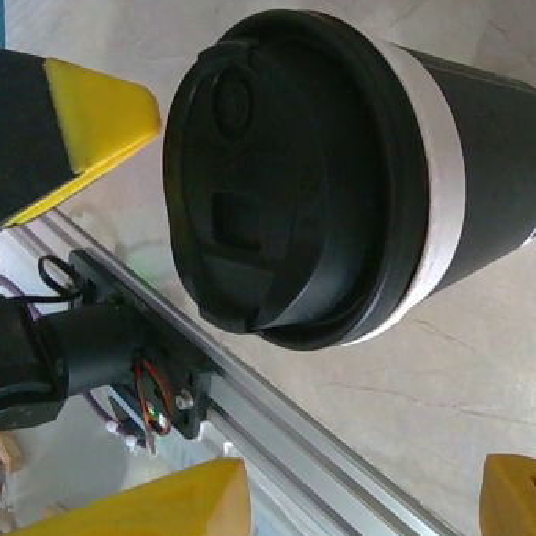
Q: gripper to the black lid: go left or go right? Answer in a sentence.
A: Compared with the jaws, the black lid is off to the left.
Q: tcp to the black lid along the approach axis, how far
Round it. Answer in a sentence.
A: Looking down the gripper's axis, the fingertips are behind the black lid by 6 centimeters.
